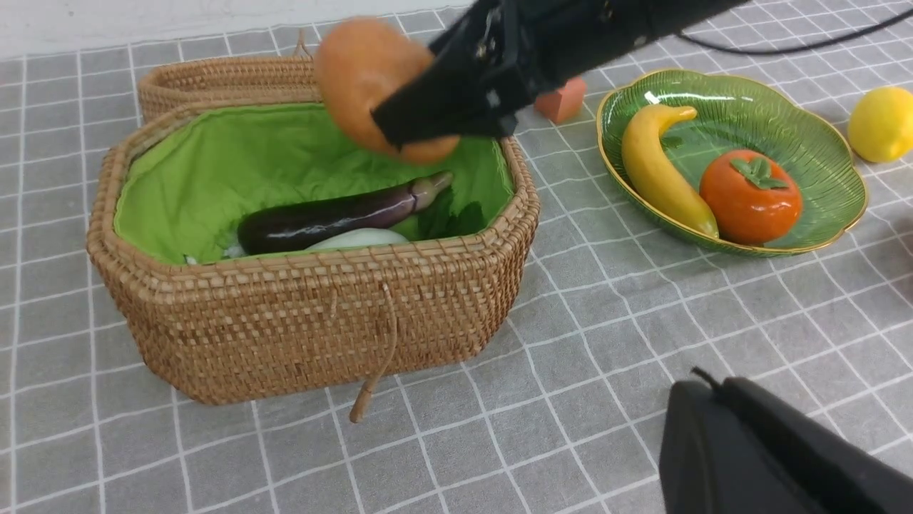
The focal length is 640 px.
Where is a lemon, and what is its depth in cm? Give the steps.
Pixel: (881, 123)
Opposite edges: (880, 88), (880, 163)
Span in pixels = 163 - 88 = 75 px
Physical span ≈ 8.0 cm
Depth = focal length · physical span / span in pixels = 640 · 8.0 / 75 = 68.3 cm
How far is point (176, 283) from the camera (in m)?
0.356
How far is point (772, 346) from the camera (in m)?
0.533
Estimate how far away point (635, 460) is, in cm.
45.4
